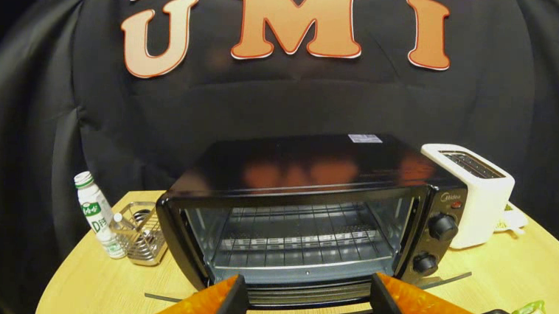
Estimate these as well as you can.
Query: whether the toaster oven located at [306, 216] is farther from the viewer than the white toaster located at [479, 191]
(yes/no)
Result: yes
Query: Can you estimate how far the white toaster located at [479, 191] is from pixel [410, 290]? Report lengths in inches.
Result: 11.5 inches
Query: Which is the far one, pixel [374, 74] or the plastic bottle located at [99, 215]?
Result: pixel [374, 74]
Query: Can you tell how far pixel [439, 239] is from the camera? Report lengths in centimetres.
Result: 20.5 centimetres
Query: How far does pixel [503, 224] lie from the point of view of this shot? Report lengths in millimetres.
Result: 333 millimetres
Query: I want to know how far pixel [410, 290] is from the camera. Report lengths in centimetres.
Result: 9.8 centimetres
